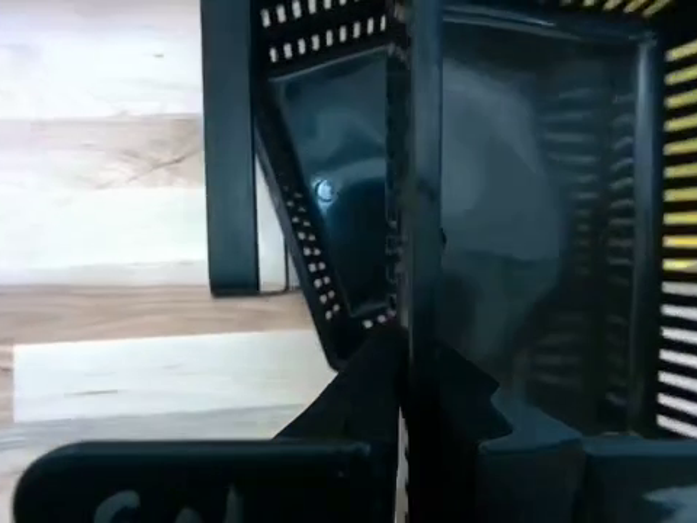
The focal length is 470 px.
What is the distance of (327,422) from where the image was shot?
2.47 inches

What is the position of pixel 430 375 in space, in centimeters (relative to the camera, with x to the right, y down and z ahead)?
(1.4, 1.9, 8.0)

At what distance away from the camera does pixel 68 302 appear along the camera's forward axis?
272 millimetres

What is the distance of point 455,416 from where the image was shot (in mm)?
66

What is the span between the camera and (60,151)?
27.7cm

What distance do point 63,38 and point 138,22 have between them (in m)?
0.045

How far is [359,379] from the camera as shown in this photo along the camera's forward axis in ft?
0.251

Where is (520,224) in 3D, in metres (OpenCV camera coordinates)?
(0.055, -0.012, 0.151)

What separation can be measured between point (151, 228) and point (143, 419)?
0.110 metres

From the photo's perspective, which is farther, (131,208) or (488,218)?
(131,208)

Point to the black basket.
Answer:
[423, 291]

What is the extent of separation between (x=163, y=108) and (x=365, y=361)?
25.2cm

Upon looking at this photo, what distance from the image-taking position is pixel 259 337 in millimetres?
278

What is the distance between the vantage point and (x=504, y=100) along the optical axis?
0.149 m

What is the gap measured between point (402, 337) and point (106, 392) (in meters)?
0.237

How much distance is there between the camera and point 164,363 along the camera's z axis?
0.273m

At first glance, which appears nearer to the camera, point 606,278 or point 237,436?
point 606,278
